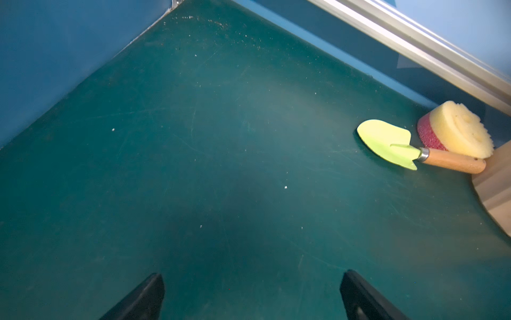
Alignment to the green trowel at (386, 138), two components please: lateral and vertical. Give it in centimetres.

20.1 to the right, 1.1 up

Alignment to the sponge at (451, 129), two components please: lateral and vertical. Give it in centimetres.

29.6 to the right, 2.4 up

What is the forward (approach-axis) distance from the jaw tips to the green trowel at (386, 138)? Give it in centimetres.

19.9

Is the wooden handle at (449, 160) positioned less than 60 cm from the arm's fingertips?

Yes

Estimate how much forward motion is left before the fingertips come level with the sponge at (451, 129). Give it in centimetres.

20.2

